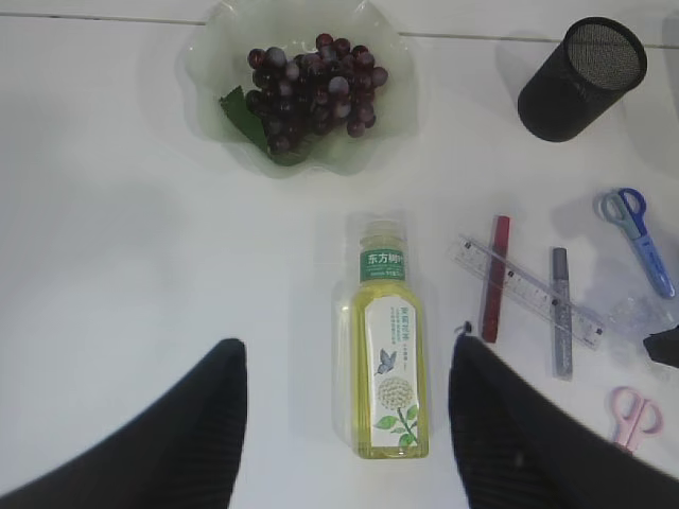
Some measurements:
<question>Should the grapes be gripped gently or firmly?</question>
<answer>Gently</answer>
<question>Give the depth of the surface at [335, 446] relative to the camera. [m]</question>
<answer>0.460</answer>
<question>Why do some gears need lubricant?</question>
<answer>Lubricant reduces friction and wear between the gear teeth.</answer>
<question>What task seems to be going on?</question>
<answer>Tidying up items on a table</answer>
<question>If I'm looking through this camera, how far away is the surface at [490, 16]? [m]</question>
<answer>0.614</answer>
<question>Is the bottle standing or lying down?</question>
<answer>Lying down</answer>
